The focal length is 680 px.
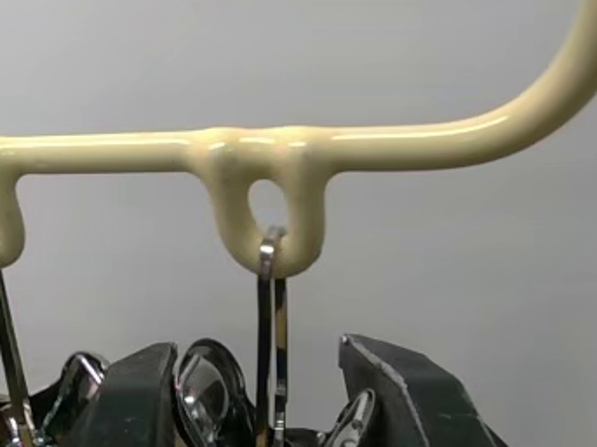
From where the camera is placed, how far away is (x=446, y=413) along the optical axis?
3.04 inches

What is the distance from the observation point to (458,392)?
3.20 inches

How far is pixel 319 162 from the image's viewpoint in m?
0.100

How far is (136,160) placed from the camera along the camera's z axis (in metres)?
0.110

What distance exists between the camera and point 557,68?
0.292ft

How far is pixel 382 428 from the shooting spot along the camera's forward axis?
8.8cm
